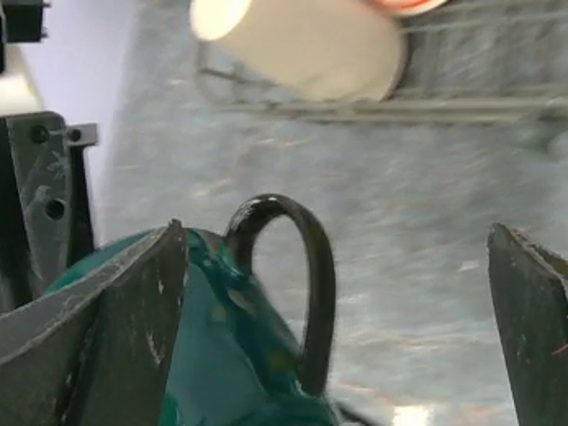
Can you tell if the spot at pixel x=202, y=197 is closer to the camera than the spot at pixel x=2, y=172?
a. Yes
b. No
b. No
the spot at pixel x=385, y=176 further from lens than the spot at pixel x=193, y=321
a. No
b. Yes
b. Yes
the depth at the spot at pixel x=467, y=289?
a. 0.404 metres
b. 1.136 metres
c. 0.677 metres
a. 0.404 metres
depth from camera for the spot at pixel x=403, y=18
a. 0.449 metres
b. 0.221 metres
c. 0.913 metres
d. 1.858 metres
a. 0.449 metres
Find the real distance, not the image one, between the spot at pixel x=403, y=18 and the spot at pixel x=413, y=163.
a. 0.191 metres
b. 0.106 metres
b. 0.106 metres
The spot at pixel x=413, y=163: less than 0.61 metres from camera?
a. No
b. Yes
b. Yes
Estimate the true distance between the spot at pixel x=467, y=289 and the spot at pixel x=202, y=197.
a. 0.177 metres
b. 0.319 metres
b. 0.319 metres
